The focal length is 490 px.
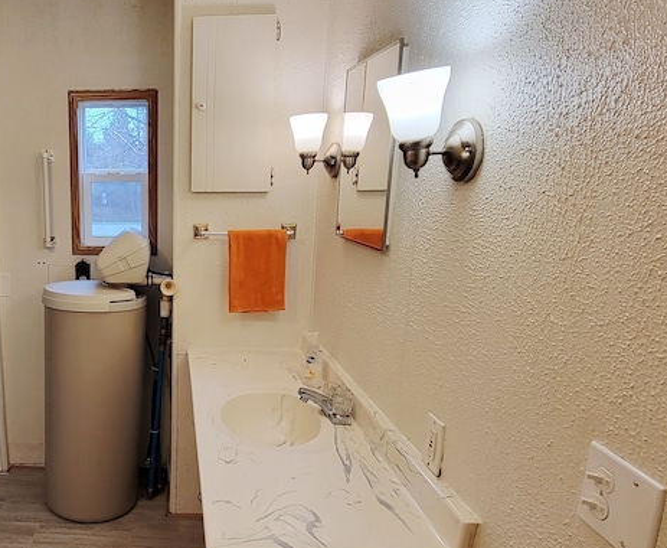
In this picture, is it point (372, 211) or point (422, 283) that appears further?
point (372, 211)

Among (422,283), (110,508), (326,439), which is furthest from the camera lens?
(110,508)

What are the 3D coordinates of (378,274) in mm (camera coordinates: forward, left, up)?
(1403, -128, -4)

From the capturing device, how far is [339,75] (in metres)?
1.81

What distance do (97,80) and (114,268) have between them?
94 centimetres

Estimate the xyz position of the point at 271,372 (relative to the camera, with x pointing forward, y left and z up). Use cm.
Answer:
(188, 24, -38)

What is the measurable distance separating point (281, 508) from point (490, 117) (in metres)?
0.88

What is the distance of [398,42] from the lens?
4.11 ft

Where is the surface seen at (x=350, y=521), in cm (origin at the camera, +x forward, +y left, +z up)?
(99, -4, -51)

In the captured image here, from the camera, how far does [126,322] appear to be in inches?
82.9

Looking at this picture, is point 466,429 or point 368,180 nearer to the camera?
point 466,429

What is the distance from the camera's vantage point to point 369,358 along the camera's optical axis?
1.45 metres

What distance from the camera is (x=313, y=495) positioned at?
3.52ft

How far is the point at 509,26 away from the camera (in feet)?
2.83

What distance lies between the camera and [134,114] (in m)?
2.38

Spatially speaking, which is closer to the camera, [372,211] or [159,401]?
[372,211]

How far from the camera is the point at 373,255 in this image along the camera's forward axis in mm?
1437

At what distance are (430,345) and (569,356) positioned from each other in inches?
16.6

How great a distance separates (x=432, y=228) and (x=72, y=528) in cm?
213

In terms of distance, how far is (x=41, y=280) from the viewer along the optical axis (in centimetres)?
244

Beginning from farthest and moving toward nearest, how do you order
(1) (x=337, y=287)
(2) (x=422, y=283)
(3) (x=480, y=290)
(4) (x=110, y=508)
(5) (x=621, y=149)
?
(4) (x=110, y=508) → (1) (x=337, y=287) → (2) (x=422, y=283) → (3) (x=480, y=290) → (5) (x=621, y=149)

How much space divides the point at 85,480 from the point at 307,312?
124 centimetres

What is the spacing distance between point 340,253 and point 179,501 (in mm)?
1427
